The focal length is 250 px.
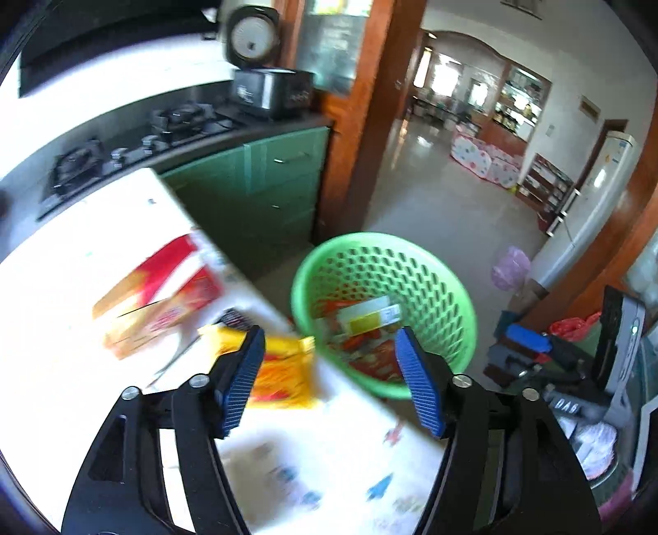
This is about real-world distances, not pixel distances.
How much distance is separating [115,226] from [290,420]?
1.345 ft

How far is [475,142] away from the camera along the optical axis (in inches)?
120.32

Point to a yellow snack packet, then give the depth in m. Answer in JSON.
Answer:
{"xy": [287, 370], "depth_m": 0.207}

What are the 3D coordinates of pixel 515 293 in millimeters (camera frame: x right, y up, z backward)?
(1320, -201, -1459)

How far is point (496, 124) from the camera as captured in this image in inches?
127.05

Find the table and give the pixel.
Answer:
[61, 288]

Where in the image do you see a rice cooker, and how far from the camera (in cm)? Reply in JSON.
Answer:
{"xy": [267, 90], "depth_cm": 70.2}

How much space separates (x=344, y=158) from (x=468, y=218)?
64.97 inches

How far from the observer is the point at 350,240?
40.6cm

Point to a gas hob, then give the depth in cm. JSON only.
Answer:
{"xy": [164, 127], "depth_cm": 62.6}

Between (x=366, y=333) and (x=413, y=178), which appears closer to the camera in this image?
(x=366, y=333)

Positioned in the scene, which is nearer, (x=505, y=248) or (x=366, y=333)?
(x=366, y=333)

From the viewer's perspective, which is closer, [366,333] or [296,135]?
[366,333]

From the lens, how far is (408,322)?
1.585ft

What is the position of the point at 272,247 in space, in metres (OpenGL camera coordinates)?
(-0.275, 0.087, -1.178)

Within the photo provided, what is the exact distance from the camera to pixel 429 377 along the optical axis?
0.082 meters

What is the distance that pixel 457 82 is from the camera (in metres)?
3.604

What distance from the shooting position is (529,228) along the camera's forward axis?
2391mm

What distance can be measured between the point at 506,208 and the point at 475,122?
7.997 feet

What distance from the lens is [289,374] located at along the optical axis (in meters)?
0.204

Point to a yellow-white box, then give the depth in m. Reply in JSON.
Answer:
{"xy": [370, 317], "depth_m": 0.427}

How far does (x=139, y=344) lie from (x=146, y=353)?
0.036m

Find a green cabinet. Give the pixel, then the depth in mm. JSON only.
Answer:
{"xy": [263, 185], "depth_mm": 885}
